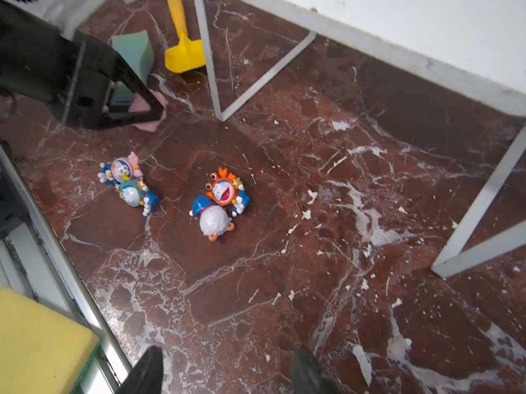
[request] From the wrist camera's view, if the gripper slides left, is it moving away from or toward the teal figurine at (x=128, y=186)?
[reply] toward
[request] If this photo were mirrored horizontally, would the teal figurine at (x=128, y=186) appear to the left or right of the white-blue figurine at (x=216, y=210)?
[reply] right
